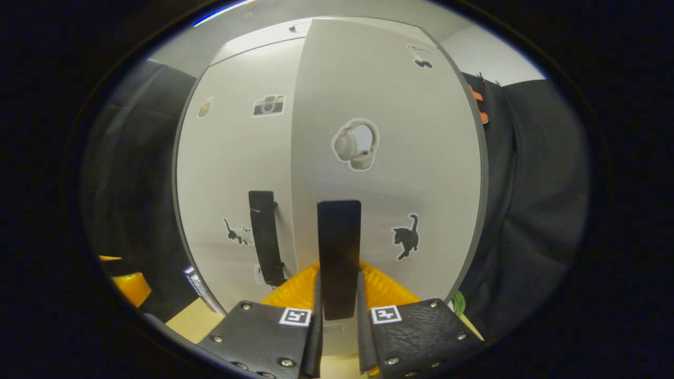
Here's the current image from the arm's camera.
Query: what is the distance from camera to pixel 253,127 minus the distance to pixel 330,238
Use centimeters.
Result: 6.0
Query: Distance of pixel 220,163 from the lens, in centimeters?
Result: 17.7
Query: If I'm looking through this camera, how far away is pixel 412,278, in centimeters?
Result: 17.8
Query: distance from camera to pixel 247,129, in centimeters?
Result: 17.4
Query: I'd like the distance from the camera to pixel 429,221. Use centimeters.
Result: 16.7
Query: From where this photo was taken, how far away is pixel 409,277, in centimeters?
Result: 17.7
